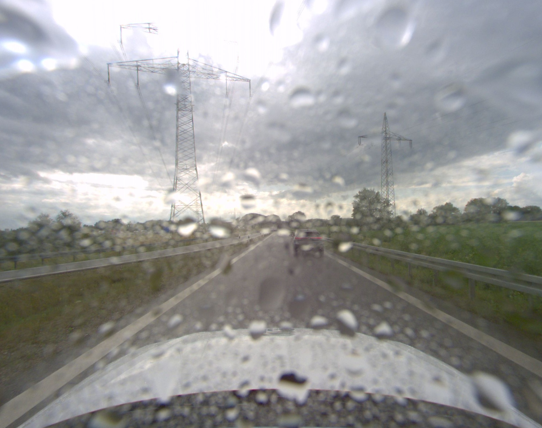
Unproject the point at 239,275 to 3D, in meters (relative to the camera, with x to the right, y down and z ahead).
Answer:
(-1.04, 2.01, 8.63)

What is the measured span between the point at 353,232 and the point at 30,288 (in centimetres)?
2869

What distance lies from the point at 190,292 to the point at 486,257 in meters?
9.29

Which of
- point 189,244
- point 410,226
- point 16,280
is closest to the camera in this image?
point 16,280

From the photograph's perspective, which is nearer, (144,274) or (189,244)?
(144,274)

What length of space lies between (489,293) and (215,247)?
1938 centimetres

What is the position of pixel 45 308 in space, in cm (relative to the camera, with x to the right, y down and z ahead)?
(-551, 230, 637)

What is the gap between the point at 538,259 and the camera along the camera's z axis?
7875mm

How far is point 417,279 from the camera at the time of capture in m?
7.50

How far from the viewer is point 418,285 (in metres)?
6.92

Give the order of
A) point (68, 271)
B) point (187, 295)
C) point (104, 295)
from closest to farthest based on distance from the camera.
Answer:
point (187, 295), point (104, 295), point (68, 271)

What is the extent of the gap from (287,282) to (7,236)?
257 feet

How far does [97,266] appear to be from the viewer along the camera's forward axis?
38.9 feet

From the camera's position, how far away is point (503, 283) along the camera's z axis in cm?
460

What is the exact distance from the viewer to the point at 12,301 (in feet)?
21.3

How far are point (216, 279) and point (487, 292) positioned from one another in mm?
6704

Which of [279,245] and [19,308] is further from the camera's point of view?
[279,245]

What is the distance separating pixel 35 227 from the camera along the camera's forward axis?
6039cm

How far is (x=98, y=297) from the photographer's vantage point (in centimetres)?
648

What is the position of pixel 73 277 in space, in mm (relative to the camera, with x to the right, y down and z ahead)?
(-7005, 2219, 9294)

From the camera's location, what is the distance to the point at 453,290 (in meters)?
6.46

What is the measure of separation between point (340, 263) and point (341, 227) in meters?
18.2

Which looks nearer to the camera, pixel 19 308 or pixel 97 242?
pixel 19 308
